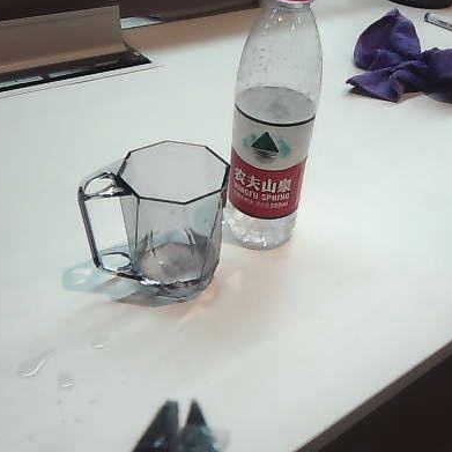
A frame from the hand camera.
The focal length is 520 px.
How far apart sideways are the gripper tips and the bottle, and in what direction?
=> 1.5 inches to the right
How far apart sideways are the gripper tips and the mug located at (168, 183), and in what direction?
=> 1.7 inches to the left
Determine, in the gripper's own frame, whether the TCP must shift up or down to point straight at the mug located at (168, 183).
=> down
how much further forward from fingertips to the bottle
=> about 12.0 inches
